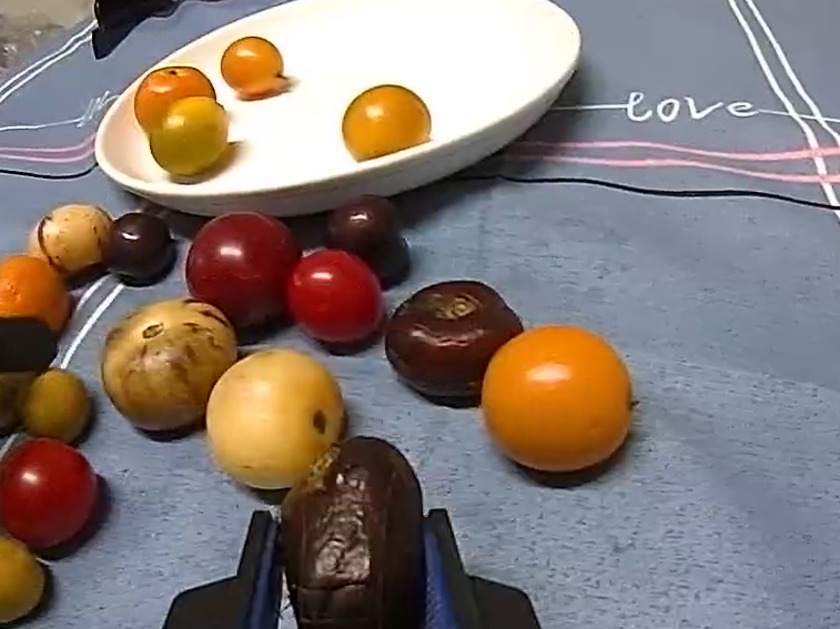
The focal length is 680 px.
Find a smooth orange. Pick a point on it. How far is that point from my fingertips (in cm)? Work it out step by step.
Where the fingertips would meet: pixel (359, 547), depth ≈ 12.9 cm
Smooth orange: pixel (557, 398), depth ≈ 15.4 cm
Forward = object depth − fingertip depth = 15.4 − 12.9 = 2.5 cm
Right of the fingertips ≈ 4.6 cm
Down from the fingertips ≈ -2.7 cm
Straight-line distance = √(forward² + right² + down²) = √(2.5² + 4.6² + (-2.7)²) = 5.9 cm
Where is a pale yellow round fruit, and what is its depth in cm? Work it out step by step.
Position in the image: (273, 413)
Opposite edges: (221, 467), (323, 365)
Apparent span = √((323 − 221)² + (467 − 365)²) = 144 px
True span ≈ 3.9 cm
Distance = focal length × true span ÷ apparent span = 680 × 3.9 ÷ 144 = 18.4 cm
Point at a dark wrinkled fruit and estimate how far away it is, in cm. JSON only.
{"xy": [446, 328], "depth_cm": 19.2}
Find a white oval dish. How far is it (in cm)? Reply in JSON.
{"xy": [488, 58], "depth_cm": 34.5}
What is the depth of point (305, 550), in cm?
10.3
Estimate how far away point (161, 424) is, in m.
0.20
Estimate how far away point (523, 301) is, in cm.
22.0
